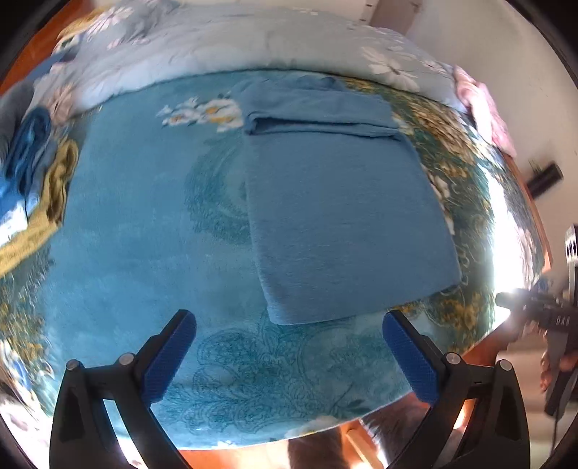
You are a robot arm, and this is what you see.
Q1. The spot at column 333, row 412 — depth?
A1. From the viewpoint of this photo, the spot at column 333, row 412 is 0.186 metres away.

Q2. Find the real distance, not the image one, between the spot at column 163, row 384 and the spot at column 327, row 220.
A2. The segment joining the spot at column 163, row 384 and the spot at column 327, row 220 has a length of 0.242 metres.

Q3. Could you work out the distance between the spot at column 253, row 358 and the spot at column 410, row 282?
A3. The actual distance between the spot at column 253, row 358 and the spot at column 410, row 282 is close to 0.213 metres.

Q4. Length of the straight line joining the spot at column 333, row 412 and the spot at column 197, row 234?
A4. A straight line from the spot at column 333, row 412 to the spot at column 197, row 234 would be 0.254 metres long.

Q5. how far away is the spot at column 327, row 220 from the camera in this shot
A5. The camera is separated from the spot at column 327, row 220 by 0.268 metres.

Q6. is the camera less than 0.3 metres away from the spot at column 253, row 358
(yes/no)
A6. Yes.

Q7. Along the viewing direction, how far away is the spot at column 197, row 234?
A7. From the viewpoint of this photo, the spot at column 197, row 234 is 0.240 metres away.

